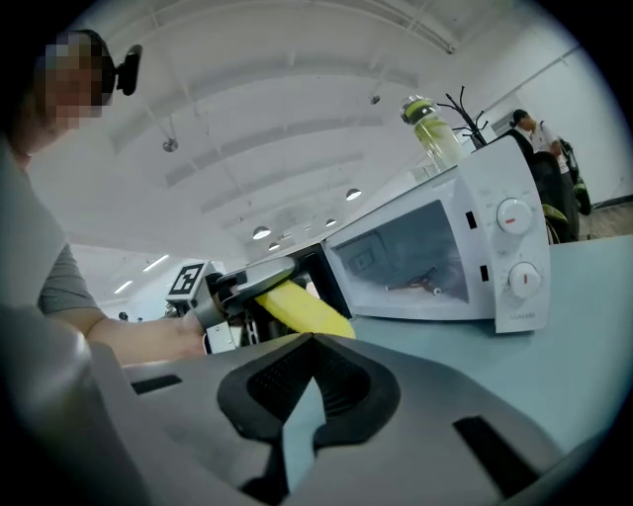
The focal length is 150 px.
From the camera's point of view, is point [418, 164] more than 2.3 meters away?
yes

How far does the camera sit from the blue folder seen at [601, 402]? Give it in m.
I don't see the blue folder anywhere in the frame.

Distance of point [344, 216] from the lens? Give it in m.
7.37 meters

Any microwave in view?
yes

